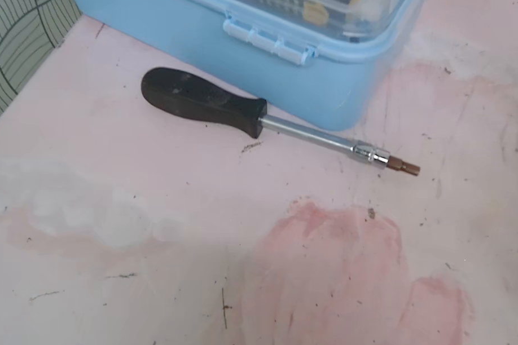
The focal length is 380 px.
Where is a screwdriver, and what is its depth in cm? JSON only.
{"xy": [185, 95], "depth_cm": 23.8}
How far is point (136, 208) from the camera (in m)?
0.220
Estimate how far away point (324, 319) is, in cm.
18.5
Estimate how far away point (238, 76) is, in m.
0.251
